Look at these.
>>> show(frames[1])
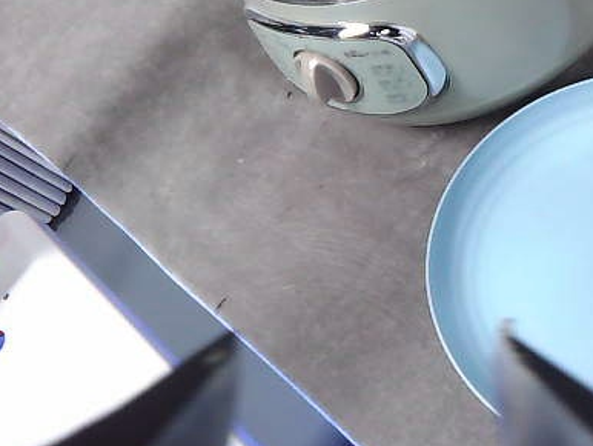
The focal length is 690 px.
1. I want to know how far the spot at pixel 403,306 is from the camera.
That's 39.3 centimeters.
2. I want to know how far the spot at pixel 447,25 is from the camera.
Roughly 32.7 centimeters.
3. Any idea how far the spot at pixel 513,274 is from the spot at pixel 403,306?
About 6.7 centimeters, straight-line.
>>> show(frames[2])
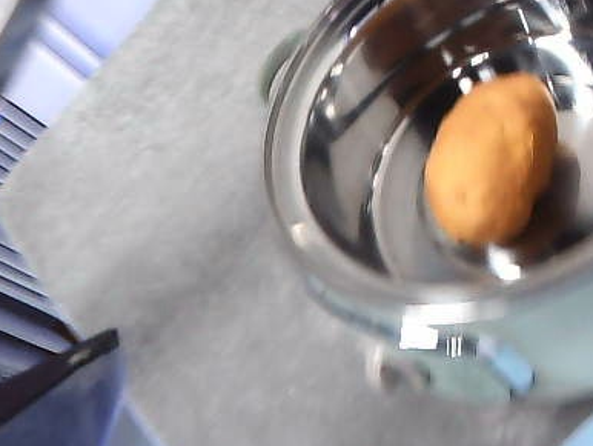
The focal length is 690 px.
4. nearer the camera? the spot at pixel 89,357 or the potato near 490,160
The spot at pixel 89,357, by the look of it.
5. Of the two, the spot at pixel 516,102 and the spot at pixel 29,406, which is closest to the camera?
Pretty sure it's the spot at pixel 29,406.
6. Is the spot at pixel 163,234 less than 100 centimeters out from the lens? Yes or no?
Yes
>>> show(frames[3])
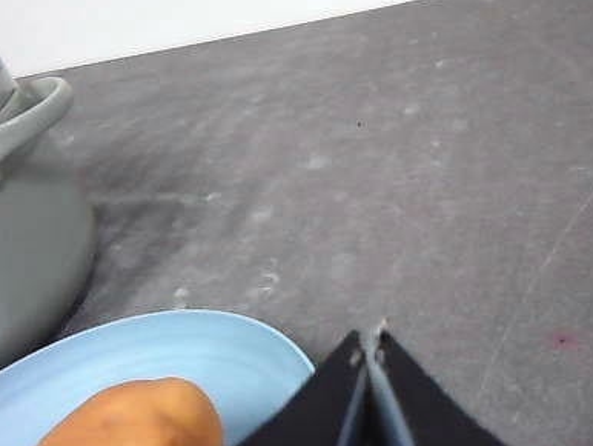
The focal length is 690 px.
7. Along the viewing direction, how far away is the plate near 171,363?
Roughly 33.4 centimeters.
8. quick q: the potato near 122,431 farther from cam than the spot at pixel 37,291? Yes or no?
No
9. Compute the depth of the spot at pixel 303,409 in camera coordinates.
Estimated at 9.7 centimeters.
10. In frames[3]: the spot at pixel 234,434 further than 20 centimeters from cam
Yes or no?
Yes
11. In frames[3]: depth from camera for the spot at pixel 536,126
It's roughly 42.9 centimeters from the lens.
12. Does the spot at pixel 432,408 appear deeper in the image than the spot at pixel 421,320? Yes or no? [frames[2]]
Yes
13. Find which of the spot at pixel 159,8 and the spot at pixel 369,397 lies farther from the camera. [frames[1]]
The spot at pixel 159,8 is farther.
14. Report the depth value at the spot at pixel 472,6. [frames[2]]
About 38.9 centimeters.
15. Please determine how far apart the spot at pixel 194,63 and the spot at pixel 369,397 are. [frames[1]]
approx 31.6 centimeters
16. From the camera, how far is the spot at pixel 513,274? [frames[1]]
The depth is 36.1 centimeters.
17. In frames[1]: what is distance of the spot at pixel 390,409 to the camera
Close to 37.3 centimeters.
